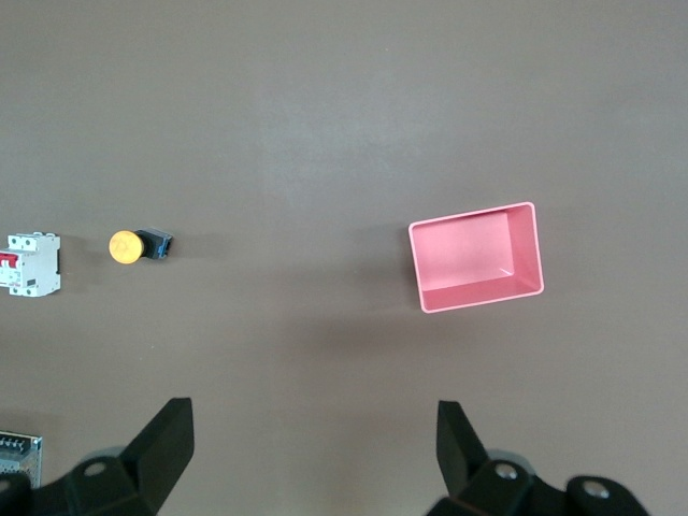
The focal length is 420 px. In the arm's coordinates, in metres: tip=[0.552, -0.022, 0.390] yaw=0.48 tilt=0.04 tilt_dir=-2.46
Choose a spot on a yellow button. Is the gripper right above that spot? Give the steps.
Yellow button: pixel (125, 244)
Where the gripper would land: (348, 267)
Error right in the picture ≈ -0.256 m
Error up in the picture ≈ 0.041 m
Picture right, in the arm's axes = (cos(yaw), sin(yaw)) = (cos(0.48), sin(0.48)) = (0.887, 0.462)
Picture up, in the arm's axes = (-sin(yaw), cos(yaw)) = (-0.462, 0.887)
Move = error right × picture right + error up × picture up = -0.256 × (0.887, 0.462) + 0.041 × (-0.462, 0.887) = (-0.246, -0.082) m
Goal = tip + move = (0.552, -0.022) + (-0.246, -0.082) = (0.306, -0.104) m
Distance to move = √((-0.246)² + (-0.082)²) = 0.259 m
Lined up (within 0.02 m)? 0.259 ≥ 0.02, so no
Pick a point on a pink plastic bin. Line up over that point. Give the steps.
Pink plastic bin: pixel (476, 257)
Where the gripper would land: (348, 267)
Error right in the picture ≈ 0.169 m
Error up in the picture ≈ 0.012 m
Picture right, in the arm's axes = (cos(yaw), sin(yaw)) = (cos(0.48), sin(0.48)) = (0.887, 0.462)
Picture up, in the arm's axes = (-sin(yaw), cos(yaw)) = (-0.462, 0.887)
Move = error right × picture right + error up × picture up = 0.169 × (0.887, 0.462) + 0.012 × (-0.462, 0.887) = (0.144, 0.089) m
Goal = tip + move = (0.552, -0.022) + (0.144, 0.089) = (0.696, 0.067) m
Distance to move = √(0.144² + 0.089²) = 0.169 m
Lined up already (within 0.02 m)? 0.169 ≥ 0.02, so no
